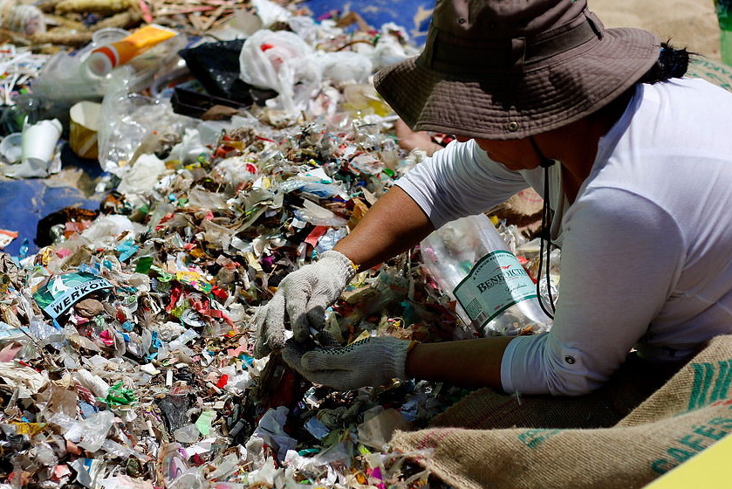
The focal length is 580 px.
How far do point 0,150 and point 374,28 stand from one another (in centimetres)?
349

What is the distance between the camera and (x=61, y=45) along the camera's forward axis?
5794mm

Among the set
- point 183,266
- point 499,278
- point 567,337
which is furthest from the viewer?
point 183,266

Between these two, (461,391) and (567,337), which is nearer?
(567,337)

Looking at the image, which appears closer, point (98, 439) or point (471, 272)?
point (98, 439)

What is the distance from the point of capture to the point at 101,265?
2.66 metres

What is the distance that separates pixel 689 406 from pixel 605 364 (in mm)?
220

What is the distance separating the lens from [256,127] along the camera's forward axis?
378 cm

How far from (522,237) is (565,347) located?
159 cm

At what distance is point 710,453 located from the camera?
4.32 feet

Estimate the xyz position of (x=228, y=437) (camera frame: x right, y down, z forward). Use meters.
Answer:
(-0.51, 0.71, 2.15)

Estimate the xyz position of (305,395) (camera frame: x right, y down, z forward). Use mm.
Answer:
(-230, 573, 2228)

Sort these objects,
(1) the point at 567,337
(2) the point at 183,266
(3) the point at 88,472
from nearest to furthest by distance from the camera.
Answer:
(1) the point at 567,337 → (3) the point at 88,472 → (2) the point at 183,266

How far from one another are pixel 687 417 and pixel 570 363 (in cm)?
30

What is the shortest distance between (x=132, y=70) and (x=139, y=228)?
80.3 inches

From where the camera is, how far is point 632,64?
1.48 meters

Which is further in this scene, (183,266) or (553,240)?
(183,266)

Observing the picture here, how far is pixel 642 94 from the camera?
1522 mm

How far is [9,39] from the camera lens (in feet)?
19.2

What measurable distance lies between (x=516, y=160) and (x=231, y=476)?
137 cm

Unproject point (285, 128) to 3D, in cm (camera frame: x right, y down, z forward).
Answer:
(-51, -74, 371)

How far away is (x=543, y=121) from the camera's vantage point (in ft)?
4.79

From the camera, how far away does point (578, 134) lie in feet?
5.11
